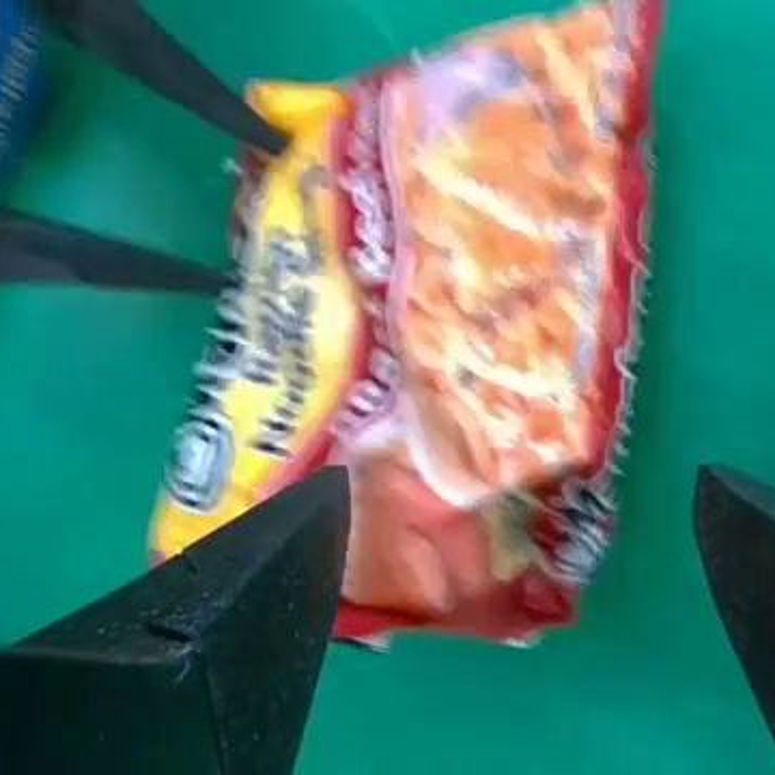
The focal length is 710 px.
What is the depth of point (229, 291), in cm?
16.3
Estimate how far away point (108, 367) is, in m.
0.220
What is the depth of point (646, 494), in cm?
14.8
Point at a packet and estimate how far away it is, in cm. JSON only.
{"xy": [433, 323], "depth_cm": 13.6}
